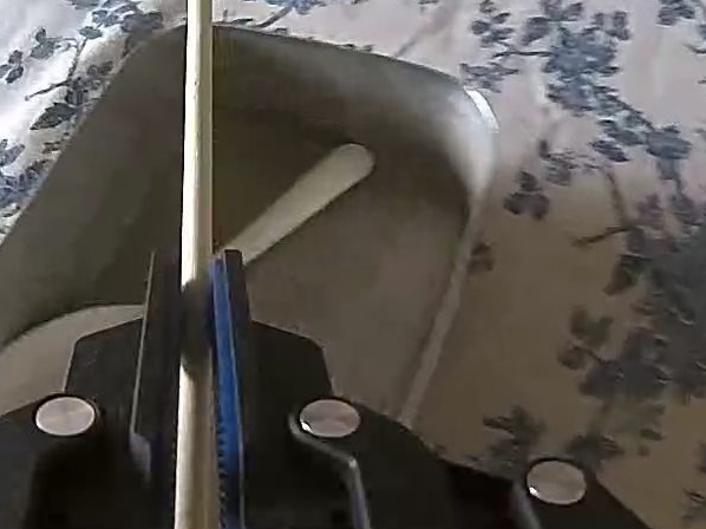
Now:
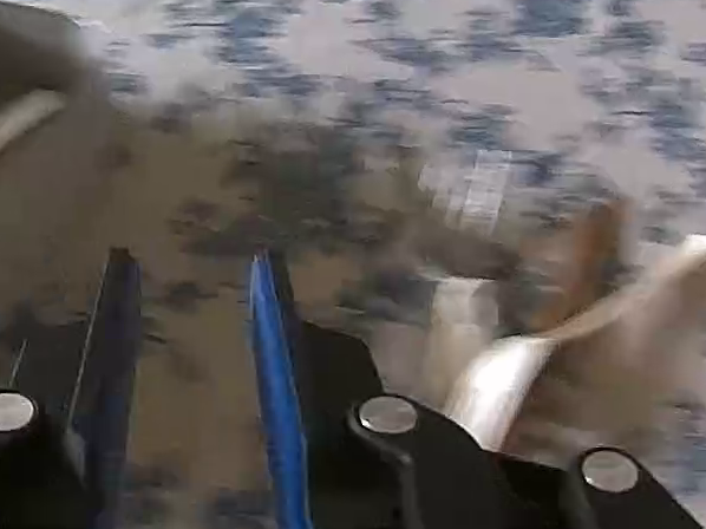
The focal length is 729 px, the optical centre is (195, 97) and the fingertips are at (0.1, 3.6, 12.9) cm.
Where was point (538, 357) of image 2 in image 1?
out of view
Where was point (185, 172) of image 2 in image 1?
[562, 275]
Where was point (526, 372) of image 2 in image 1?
out of view
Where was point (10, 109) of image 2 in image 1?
[306, 174]
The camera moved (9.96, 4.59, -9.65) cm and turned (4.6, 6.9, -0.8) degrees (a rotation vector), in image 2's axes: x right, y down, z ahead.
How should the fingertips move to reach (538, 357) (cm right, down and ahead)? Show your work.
Same point in image 1: out of view, so can't triangulate
Estimated depth ≈ 22.0 cm
Right of the camera ≈ 11.9 cm
Down from the camera ≈ 9.0 cm
Offset = (right, down, depth) - fingertips = (11.9, 9.0, 22.0) - (0.1, 3.6, 12.9) = (11.8, 5.4, 9.1) cm
Is that point where the fingertips would close? no
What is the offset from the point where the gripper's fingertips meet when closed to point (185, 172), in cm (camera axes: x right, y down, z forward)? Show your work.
Same point in image 1: (562, 275)
Lens distortion: too large to triangulate
Estimated depth ≈ 31.9 cm
Right of the camera = (x - centre x) * depth / focal length = (185 - 195) * 31.9 / 729 = -0.4 cm
Down from the camera = (y - centre y) * depth / focal length = (172 - 97) * 31.9 / 729 = 3.3 cm
Offset = (right, down, depth) - fingertips = (-0.4, 3.3, 31.9) - (0.1, 3.6, 12.9) = (-0.5, -0.3, 19.0) cm
Is that point where the fingertips would close? no
